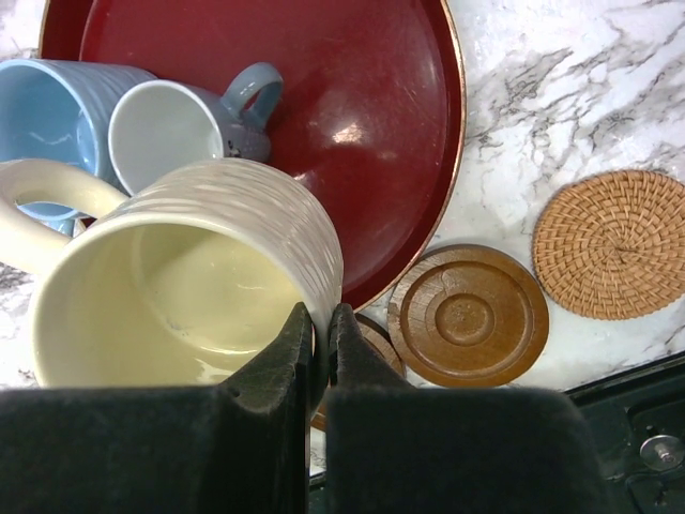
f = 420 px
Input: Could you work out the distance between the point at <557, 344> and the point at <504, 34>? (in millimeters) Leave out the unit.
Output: 207
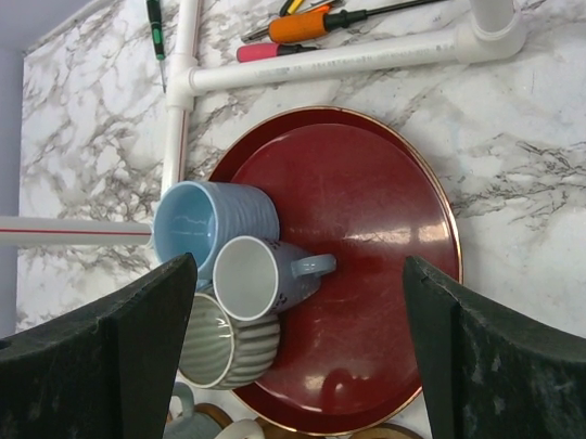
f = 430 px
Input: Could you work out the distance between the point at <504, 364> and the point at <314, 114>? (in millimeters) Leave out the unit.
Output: 364
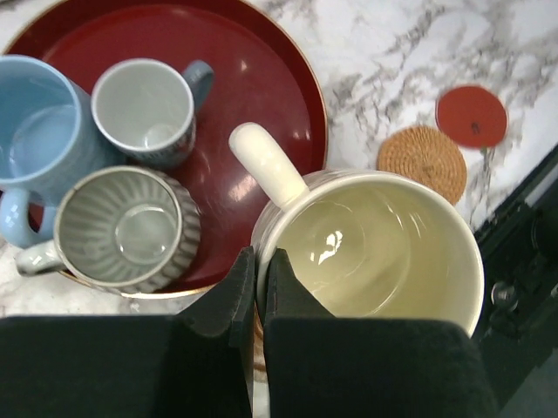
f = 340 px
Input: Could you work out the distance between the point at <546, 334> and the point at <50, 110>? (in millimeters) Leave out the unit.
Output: 533
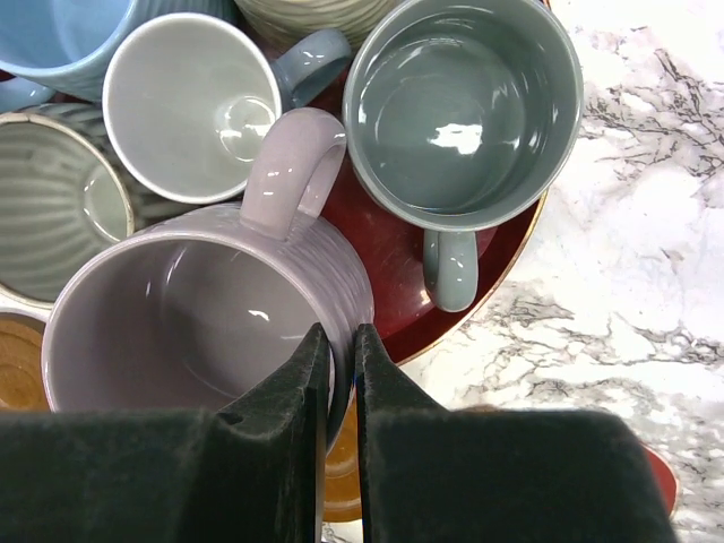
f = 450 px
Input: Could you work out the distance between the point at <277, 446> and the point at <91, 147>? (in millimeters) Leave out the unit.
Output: 184
